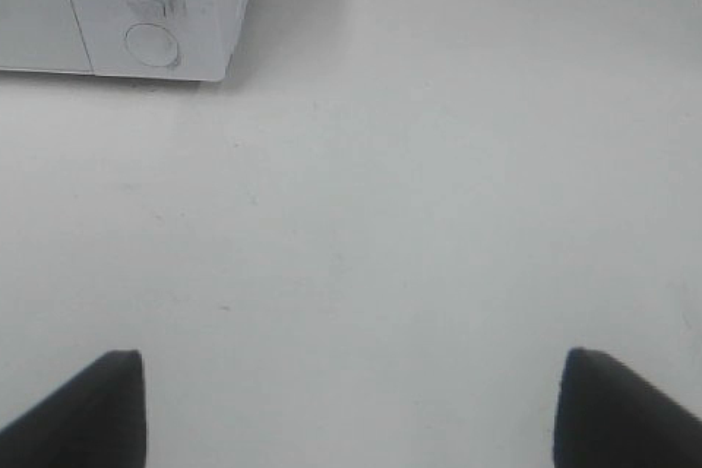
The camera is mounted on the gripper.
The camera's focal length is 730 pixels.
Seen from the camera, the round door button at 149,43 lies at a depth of 0.496 m.
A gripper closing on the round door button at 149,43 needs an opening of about 0.035 m.
